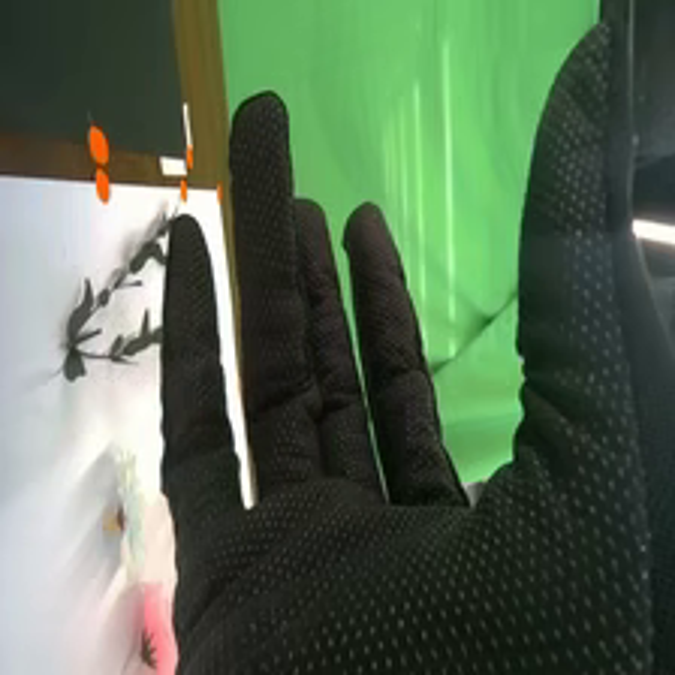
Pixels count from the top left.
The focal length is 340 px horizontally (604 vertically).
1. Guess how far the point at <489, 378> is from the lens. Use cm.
That's 118.0 cm.
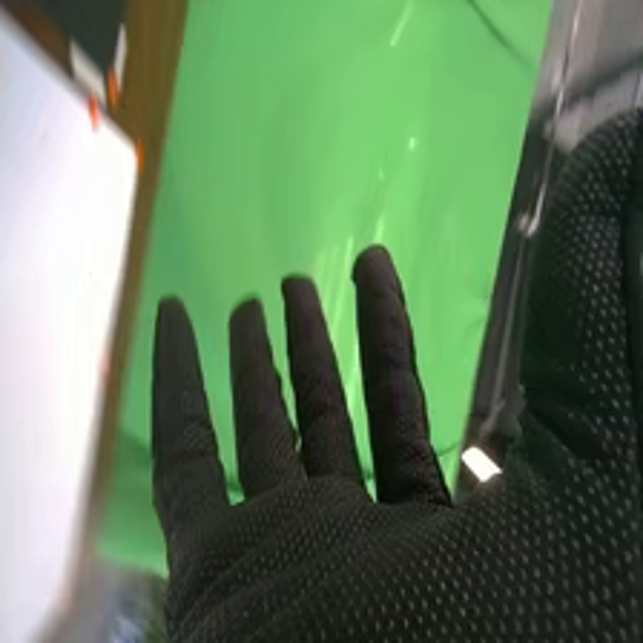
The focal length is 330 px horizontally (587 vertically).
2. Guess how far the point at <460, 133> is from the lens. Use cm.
That's 116.4 cm.
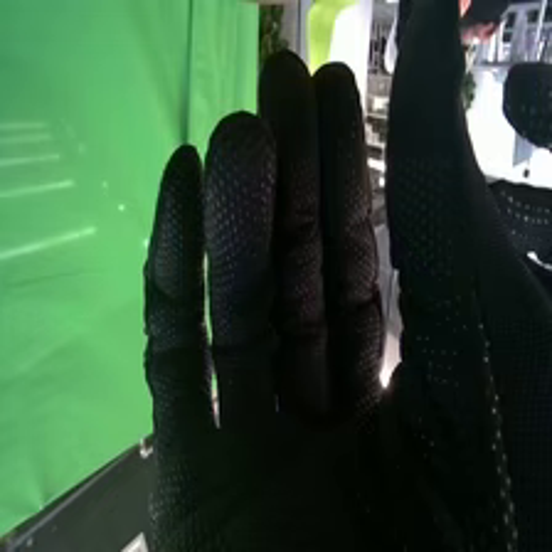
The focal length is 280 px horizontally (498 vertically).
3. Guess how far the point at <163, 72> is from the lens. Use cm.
That's 101.0 cm.
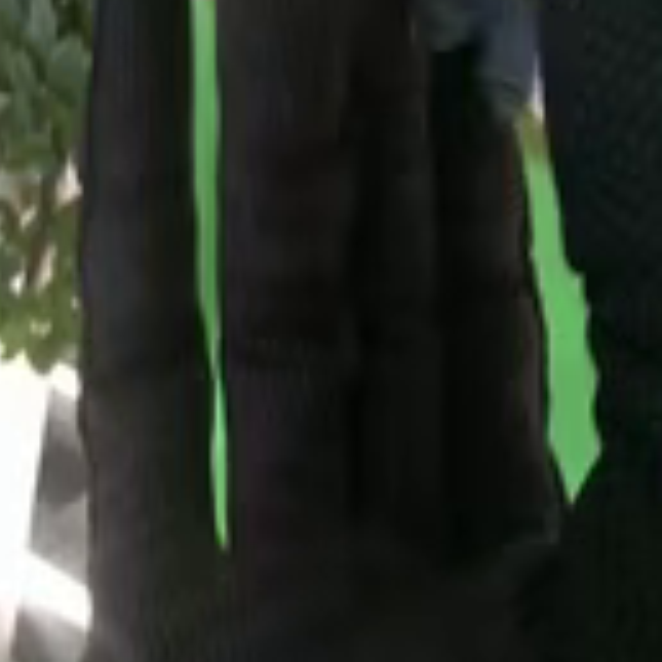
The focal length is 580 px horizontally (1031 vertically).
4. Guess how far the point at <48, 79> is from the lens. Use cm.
That's 254.2 cm.
